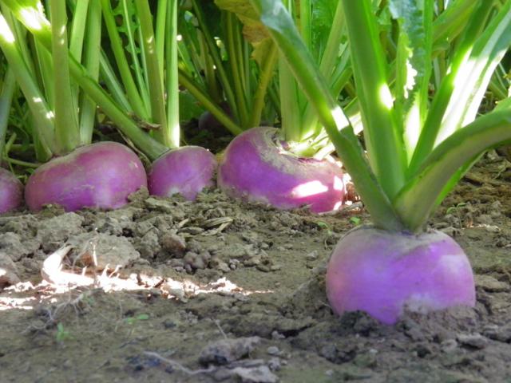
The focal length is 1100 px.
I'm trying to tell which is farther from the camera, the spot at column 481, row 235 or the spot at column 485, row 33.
the spot at column 481, row 235
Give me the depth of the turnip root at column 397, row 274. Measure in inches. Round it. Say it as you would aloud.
twenty-seven inches
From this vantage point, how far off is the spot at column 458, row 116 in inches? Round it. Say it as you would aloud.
twenty-nine inches
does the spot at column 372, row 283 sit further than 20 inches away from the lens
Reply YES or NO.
YES
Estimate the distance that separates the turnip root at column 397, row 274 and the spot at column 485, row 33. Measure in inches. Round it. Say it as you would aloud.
seven inches
